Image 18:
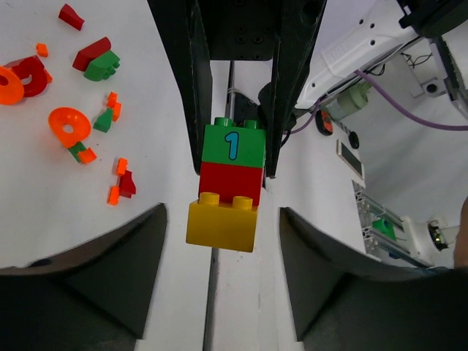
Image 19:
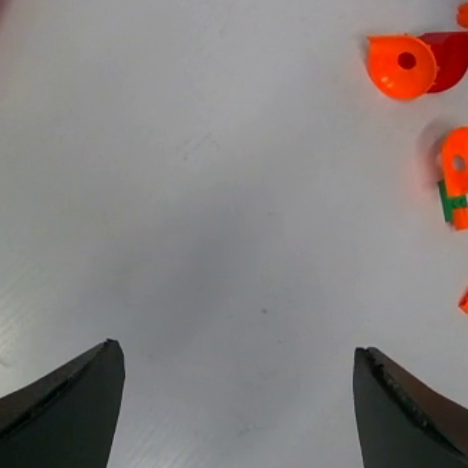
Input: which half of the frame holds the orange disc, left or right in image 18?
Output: left
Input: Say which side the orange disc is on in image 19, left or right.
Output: right
